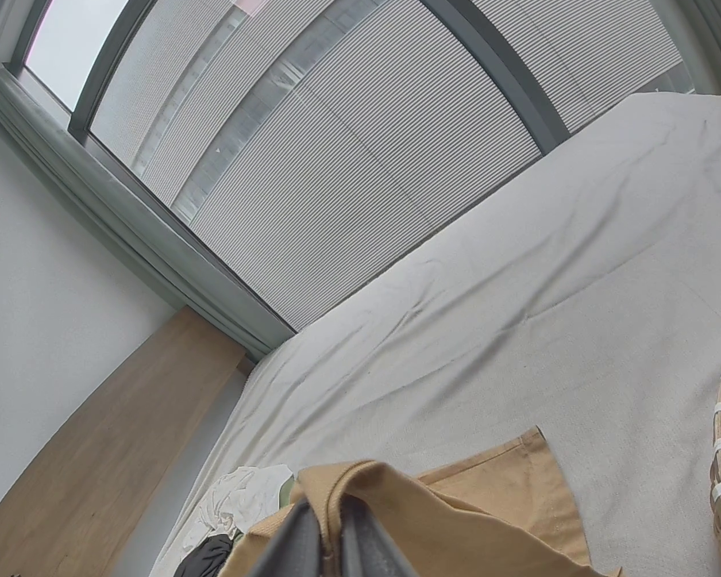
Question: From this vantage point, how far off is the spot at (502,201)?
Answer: 0.836 m

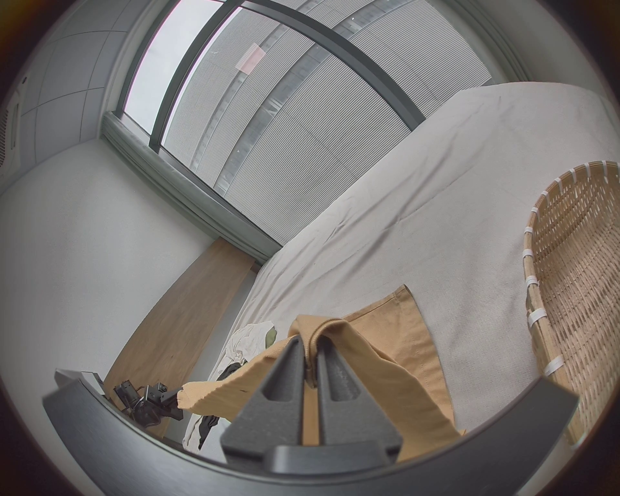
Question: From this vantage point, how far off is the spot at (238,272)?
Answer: 1.290 m

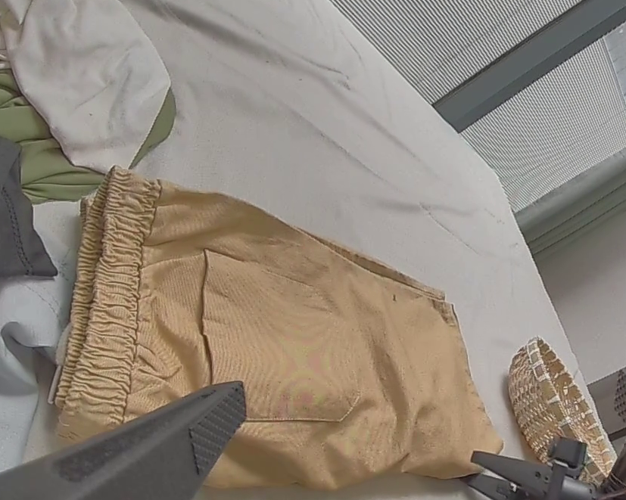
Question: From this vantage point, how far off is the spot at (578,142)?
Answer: 1.469 m

